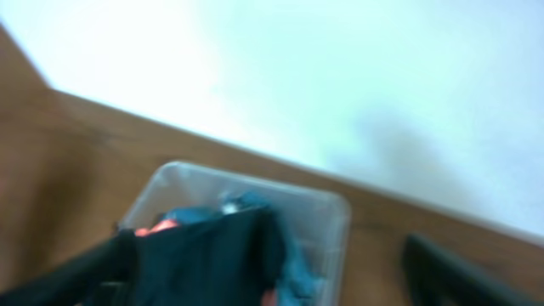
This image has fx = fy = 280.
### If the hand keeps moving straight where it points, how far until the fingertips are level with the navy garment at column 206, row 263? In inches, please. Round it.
6 inches

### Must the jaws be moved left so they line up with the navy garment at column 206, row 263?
Yes

